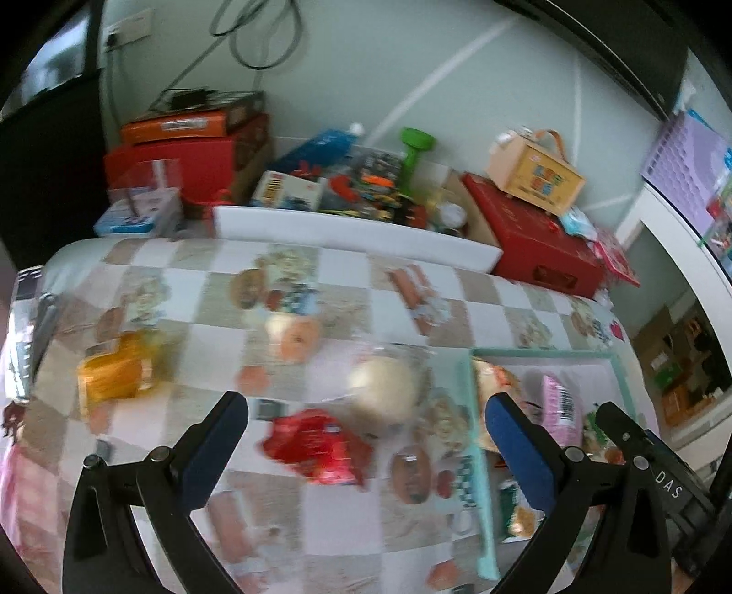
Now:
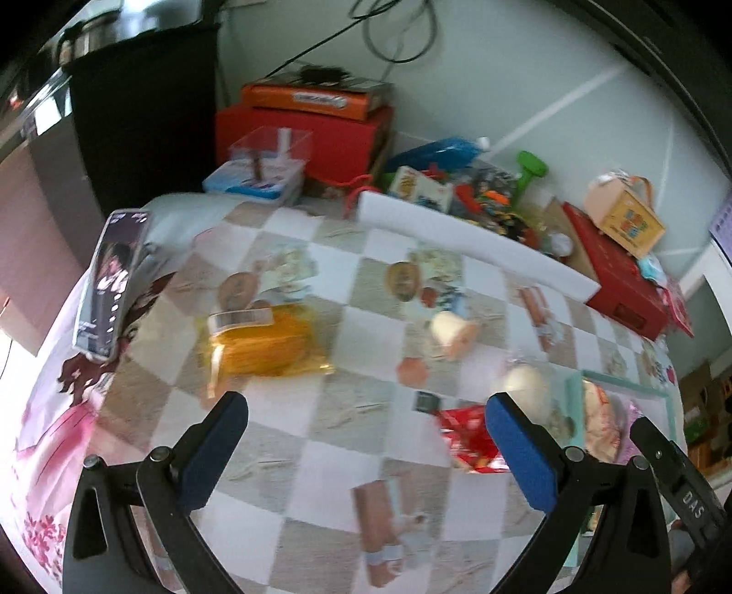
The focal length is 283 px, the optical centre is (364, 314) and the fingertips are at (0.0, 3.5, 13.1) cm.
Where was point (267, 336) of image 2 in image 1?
[113, 363]
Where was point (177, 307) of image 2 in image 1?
[66, 348]
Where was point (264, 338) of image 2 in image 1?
[111, 365]
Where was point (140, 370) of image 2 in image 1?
[44, 406]
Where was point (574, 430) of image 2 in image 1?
[470, 421]
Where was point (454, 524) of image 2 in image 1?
[316, 538]
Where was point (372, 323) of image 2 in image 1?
[214, 336]
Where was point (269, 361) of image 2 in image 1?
[118, 385]
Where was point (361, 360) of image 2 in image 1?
[202, 374]
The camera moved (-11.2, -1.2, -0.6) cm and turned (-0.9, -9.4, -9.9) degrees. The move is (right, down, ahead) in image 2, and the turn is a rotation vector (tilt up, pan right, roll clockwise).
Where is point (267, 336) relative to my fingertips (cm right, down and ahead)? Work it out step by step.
Same point in image 1: (113, 363)
Lens distortion: too large to triangulate
Depth by eye ≈ 19.8 cm
Right of the camera ≈ -7.1 cm
Down from the camera ≈ 1.6 cm
Offset = (right, down, depth) − fingertips = (-7.1, 1.6, 19.8) − (0.0, 3.5, 13.1) = (-7.1, -1.9, 6.7) cm
Between the fingers? no
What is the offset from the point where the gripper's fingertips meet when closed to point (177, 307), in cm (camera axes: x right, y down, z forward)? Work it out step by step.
Same point in image 1: (66, 348)
Lens distortion: too large to triangulate
Depth by eye ≈ 22.2 cm
Right of the camera ≈ -17.6 cm
Down from the camera ≈ -0.7 cm
Offset = (right, down, depth) − fingertips = (-17.6, -0.7, 22.2) − (0.0, 3.5, 13.1) = (-17.6, -4.2, 9.1) cm
Between the fingers? no
